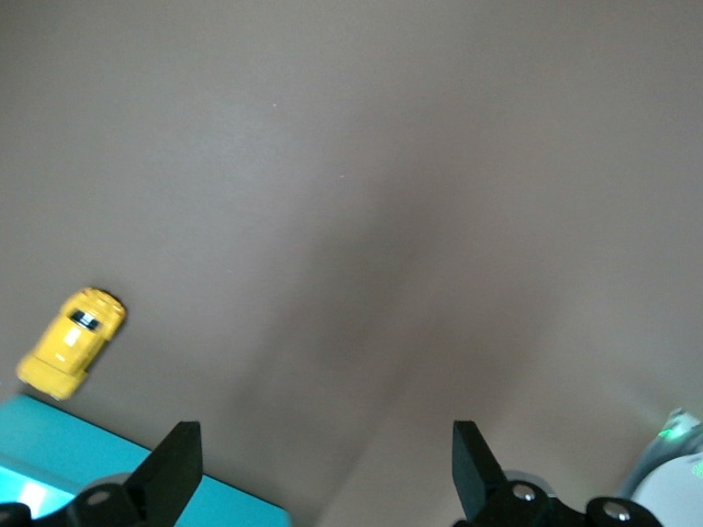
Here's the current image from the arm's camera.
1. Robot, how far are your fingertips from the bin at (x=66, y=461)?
approx. 31.0 centimeters
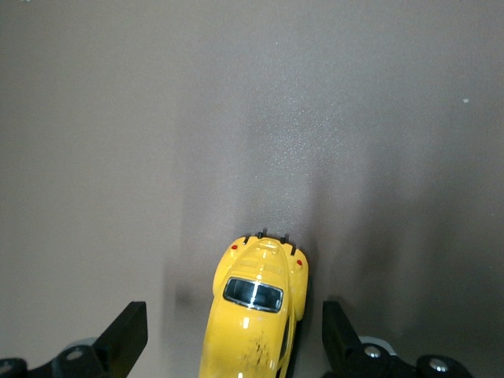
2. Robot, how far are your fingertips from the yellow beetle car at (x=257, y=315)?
approx. 4.1 centimeters
